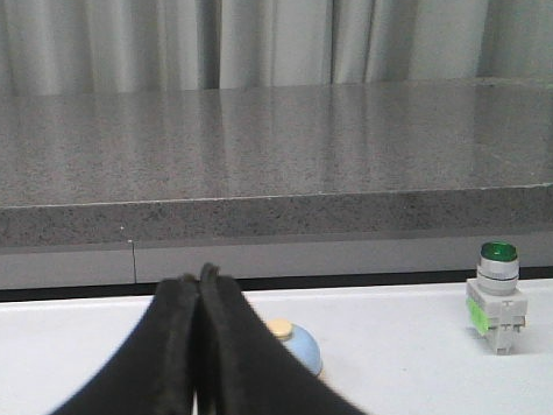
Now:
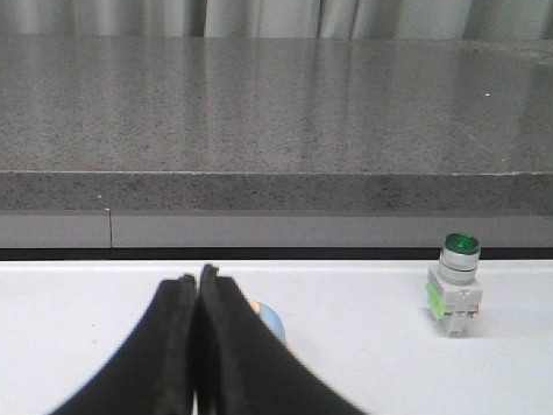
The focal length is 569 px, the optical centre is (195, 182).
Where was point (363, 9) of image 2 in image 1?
[374, 54]
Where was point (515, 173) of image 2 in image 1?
[546, 184]
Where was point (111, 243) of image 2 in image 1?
[135, 278]
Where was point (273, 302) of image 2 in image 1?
[308, 328]
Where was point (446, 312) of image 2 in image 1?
[490, 327]
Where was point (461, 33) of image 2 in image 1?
[475, 72]
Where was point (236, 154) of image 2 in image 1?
[258, 181]
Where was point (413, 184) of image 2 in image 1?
[442, 201]
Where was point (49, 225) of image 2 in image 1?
[72, 261]
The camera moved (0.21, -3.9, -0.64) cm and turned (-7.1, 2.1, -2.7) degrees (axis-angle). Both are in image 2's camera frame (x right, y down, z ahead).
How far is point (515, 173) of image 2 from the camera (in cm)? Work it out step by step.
Same point in image 1: (546, 184)
Lens distortion: small
With the camera's turn undone = (546, 184) rotated by (7.1, -2.1, 2.7) degrees = (521, 130)
Shift in y = 130 - 173 = -43 px
Pixels from centre = 130 - 182 = -52 px
Depth = (focal length · move down - pixels from centre · move ahead) / shift = (569 · (-3.9) - (-52) · (-0.64)) / (-43) = (-2219.1 - 33.28) / (-43) = -2252.38 / (-43) = 52.4 cm
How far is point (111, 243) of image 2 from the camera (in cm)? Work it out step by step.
Same point in image 1: (135, 278)
Lens distortion: small
With the camera's turn undone = (135, 278) rotated by (7.1, -2.1, 2.7) degrees = (112, 204)
Shift in y = 204 - 243 = -39 px
Pixels from centre = 204 - 182 = 22 px
Depth = (focal length · move down - pixels from centre · move ahead) / shift = (569 · (-3.9) - 22 · (-0.64)) / (-39) = (-2219.1 - (-14.08)) / (-39) = -2205.02 / (-39) = 56.5 cm
